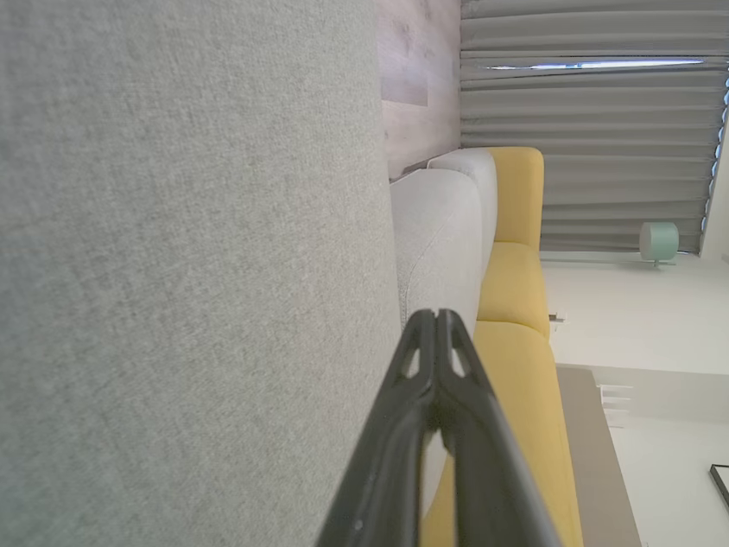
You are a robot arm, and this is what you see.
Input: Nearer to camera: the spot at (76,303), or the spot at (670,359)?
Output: the spot at (76,303)
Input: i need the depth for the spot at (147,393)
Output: 13.5 centimeters
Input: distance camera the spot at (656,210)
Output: 318.0 centimeters
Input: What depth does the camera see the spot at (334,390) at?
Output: 25.0 centimeters
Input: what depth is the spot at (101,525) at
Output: 12.2 centimeters
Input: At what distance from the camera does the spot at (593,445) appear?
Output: 138.9 centimeters
